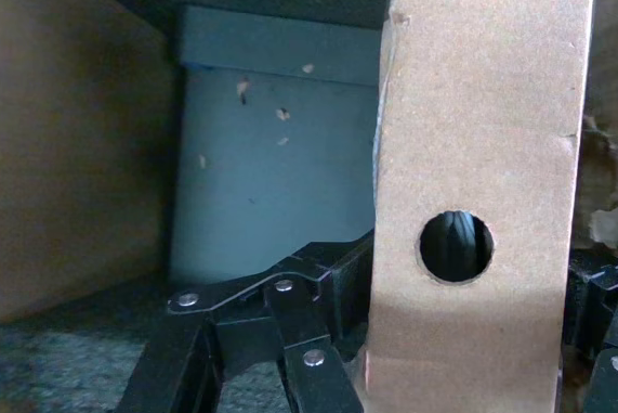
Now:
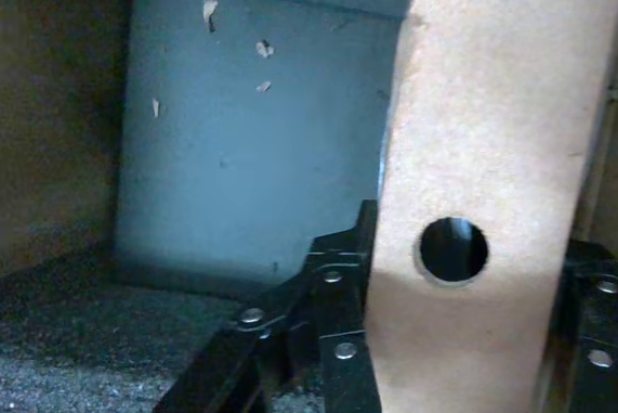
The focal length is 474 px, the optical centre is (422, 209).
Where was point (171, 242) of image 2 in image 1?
[212, 267]
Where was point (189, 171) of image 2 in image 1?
[227, 210]
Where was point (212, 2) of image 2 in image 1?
[244, 83]
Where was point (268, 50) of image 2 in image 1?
[286, 115]
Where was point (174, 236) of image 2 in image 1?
[215, 262]
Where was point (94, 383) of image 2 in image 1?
hidden
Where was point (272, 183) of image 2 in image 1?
[291, 217]
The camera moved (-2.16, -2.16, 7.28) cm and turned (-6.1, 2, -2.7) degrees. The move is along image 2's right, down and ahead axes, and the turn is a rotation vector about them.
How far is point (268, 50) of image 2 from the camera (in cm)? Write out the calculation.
Same point in image 1: (286, 115)
Lens distortion: small
With the camera's turn undone = (286, 115) rotated by (6.1, -2, 2.7) degrees = (270, 53)
Disparity in y = 53 - 50 = 3 px, too small to triangulate
Depth by eye: about 26.8 cm
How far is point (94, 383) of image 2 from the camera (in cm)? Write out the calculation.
Same point in image 1: hidden, so can't triangulate
Depth by eye: about 19.6 cm
